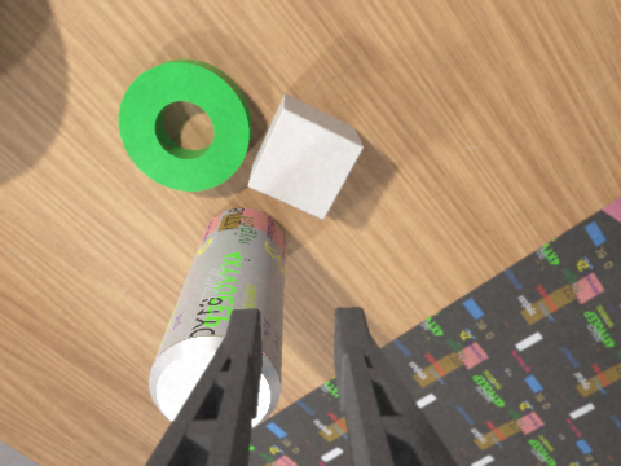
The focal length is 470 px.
### Give me the depth of the block located at <304, 157>. Reply in plain English.
In this image, the depth of the block located at <304, 157> is roughly 9.3 inches.

### Pick the nearer of the spot at <430, 67> and the can located at <207, 302>. Reply in plain English.
In the comparison between the spot at <430, 67> and the can located at <207, 302>, the closer to the camera is the can located at <207, 302>.

### Give me the range from the camera to the spot at <607, 357>. Reply in plain English.
The distance from the camera to the spot at <607, 357> is 49.0 inches.

